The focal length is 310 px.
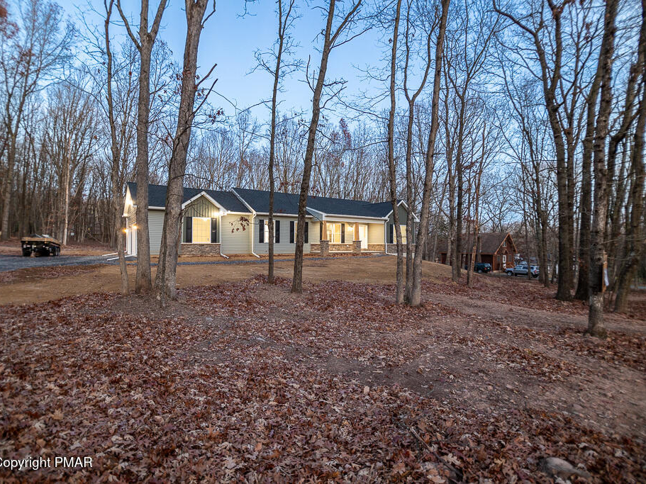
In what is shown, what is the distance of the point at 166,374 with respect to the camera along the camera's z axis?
4029mm

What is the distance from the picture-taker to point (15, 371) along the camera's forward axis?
3.50 m

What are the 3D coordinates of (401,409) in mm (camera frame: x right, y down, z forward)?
(896, 1955, 3700)

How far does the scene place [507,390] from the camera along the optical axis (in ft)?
13.9

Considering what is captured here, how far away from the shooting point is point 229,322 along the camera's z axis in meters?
6.54

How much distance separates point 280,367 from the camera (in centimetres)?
467

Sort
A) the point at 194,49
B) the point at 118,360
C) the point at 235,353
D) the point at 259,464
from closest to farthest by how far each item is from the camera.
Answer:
1. the point at 259,464
2. the point at 118,360
3. the point at 235,353
4. the point at 194,49

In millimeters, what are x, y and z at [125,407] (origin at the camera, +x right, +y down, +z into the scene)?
(-2072, 1733, 3195)

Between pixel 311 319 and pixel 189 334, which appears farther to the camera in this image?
pixel 311 319

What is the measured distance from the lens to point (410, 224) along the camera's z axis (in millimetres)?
8585

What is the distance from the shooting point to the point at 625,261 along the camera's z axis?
9.60m

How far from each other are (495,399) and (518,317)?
5214mm

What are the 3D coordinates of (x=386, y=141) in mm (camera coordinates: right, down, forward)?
(1817, -2902, 9171)

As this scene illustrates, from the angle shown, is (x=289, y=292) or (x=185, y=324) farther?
(x=289, y=292)

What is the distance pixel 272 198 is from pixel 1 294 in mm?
8064

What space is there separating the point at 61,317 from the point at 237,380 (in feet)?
14.2

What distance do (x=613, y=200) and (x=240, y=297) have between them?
46.7 ft

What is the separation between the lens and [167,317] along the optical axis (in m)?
6.52

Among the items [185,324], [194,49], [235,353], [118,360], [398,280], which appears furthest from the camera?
[398,280]

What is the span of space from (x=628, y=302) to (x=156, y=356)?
16.2 metres

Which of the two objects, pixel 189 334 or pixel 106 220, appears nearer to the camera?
pixel 189 334

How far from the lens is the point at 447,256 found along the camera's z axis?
46.1m

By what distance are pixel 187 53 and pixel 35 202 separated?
42.6 meters
